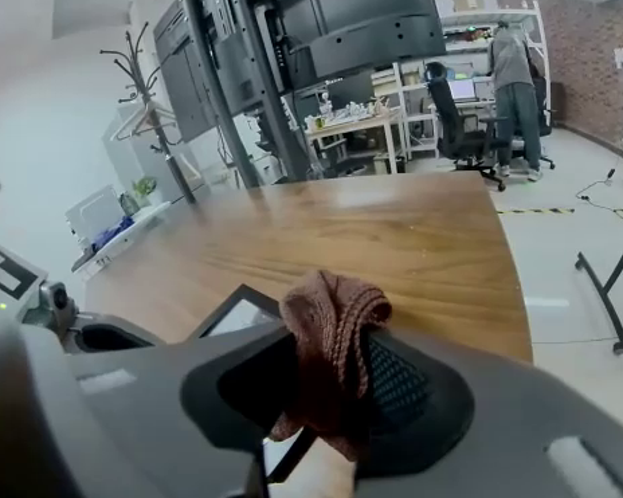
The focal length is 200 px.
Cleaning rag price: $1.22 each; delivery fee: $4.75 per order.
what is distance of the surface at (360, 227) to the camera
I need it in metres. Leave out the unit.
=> 0.279
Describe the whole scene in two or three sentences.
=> A gripper holds a reddish-brown knitted cloth near a wooden table in a bright indoor workspace. Behind the table are dark screens on stands, a coat rack, shelves and a cluttered desk. A person stands at the back right near black office chairs, by a brick wall.
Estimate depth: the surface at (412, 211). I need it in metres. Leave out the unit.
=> 0.268
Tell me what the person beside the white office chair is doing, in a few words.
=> The chair is black; the person is standing.
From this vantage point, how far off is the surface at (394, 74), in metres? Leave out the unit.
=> 2.011
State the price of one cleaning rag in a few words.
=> $1.22 each
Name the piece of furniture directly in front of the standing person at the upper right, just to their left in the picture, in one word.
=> Chair
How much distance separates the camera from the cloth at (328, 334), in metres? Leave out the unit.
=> 0.092
